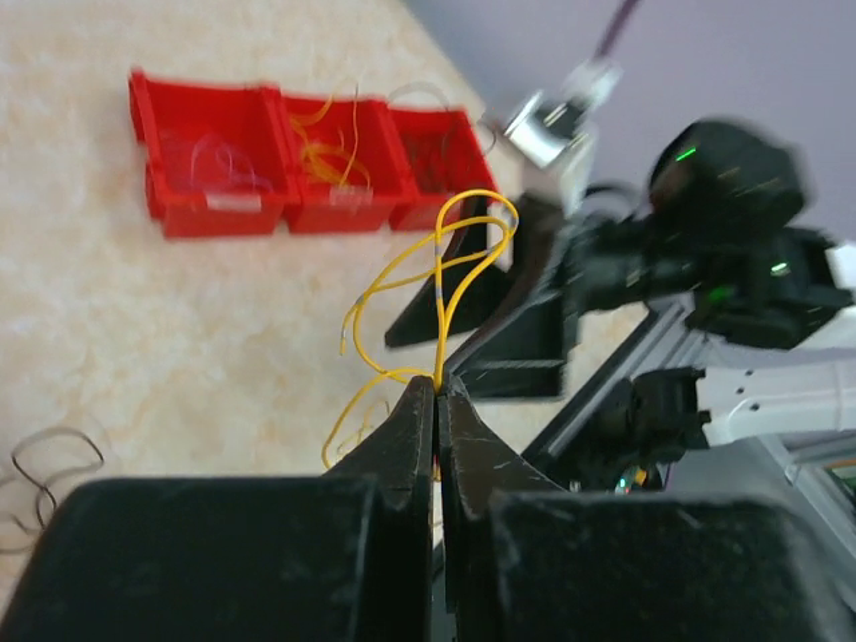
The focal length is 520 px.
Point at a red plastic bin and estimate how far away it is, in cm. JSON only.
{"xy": [218, 179], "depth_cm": 53.5}
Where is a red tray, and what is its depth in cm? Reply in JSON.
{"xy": [357, 206], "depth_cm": 52.1}
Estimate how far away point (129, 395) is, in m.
0.421
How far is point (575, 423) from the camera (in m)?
0.622
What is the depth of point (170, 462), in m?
0.415
